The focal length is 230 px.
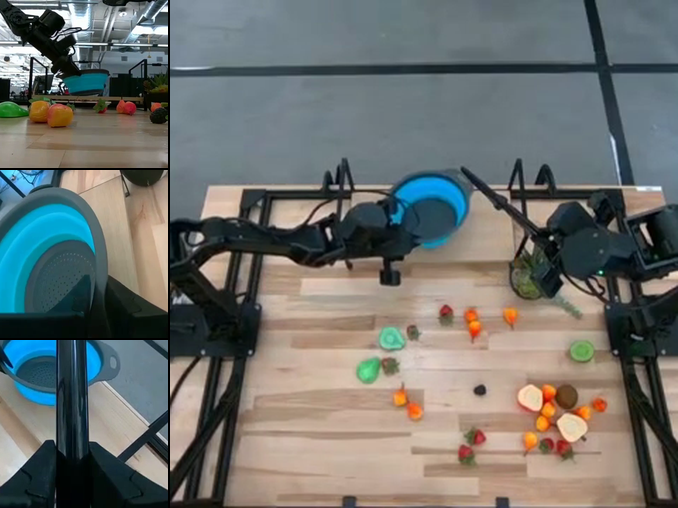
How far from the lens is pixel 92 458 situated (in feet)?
0.295

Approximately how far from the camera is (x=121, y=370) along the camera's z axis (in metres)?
1.797

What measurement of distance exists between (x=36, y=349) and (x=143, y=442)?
289mm

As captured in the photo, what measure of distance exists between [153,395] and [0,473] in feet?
4.936

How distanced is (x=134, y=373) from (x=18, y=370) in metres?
1.458

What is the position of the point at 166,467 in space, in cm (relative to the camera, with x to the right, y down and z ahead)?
(16.7, 8.9, 51.7)

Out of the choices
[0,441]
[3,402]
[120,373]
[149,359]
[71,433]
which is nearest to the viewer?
[71,433]

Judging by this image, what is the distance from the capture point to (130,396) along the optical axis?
169.8 cm

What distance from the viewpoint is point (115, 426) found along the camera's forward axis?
48.1 cm

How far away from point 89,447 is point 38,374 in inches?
15.96

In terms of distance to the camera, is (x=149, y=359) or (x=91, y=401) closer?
(x=91, y=401)

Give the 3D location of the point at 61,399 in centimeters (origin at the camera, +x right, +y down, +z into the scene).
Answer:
(-1.0, -1.0, 9.8)

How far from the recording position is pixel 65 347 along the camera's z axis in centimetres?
10.3

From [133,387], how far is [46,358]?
1.327 metres

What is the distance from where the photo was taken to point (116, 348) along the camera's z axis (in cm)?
189.6

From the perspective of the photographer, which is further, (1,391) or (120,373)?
(120,373)

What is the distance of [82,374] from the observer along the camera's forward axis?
101mm

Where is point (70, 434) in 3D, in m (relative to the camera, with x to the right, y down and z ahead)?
(-0.006, 0.004, 0.093)

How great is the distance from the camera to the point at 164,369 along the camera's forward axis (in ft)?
6.251

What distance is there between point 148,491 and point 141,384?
1.782 metres

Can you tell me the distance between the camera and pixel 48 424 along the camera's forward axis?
490mm

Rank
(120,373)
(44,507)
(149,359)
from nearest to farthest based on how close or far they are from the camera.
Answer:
1. (44,507)
2. (120,373)
3. (149,359)

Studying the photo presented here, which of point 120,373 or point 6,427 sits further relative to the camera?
point 120,373
